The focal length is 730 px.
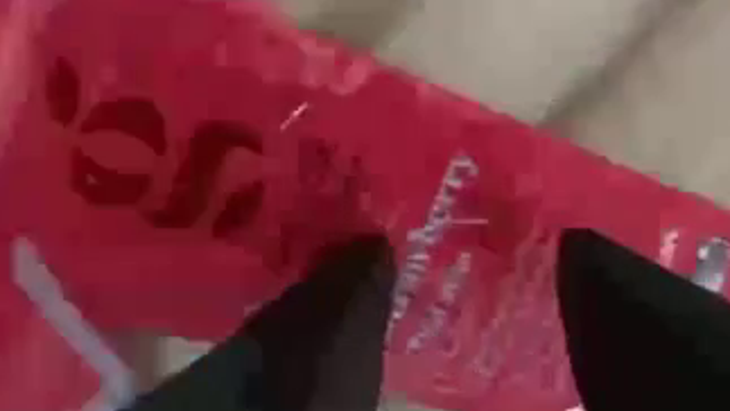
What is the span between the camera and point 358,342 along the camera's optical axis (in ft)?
0.273

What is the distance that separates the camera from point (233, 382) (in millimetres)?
65

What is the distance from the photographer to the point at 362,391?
0.087 metres

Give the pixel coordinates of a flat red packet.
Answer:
(249, 170)

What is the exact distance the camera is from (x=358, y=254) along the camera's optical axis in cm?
9.6

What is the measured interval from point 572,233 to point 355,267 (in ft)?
0.108

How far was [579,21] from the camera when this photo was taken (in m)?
0.093

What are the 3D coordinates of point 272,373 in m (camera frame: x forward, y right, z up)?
(0.066, -0.008, -0.015)

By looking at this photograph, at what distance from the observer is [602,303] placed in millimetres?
88

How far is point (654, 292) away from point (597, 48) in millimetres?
33

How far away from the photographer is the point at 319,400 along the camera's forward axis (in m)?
0.066

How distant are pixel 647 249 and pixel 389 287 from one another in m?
0.039

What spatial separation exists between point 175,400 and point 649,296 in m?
0.052

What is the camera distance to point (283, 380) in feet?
0.214

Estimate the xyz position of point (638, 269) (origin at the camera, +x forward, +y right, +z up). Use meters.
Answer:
(0.089, 0.034, -0.008)
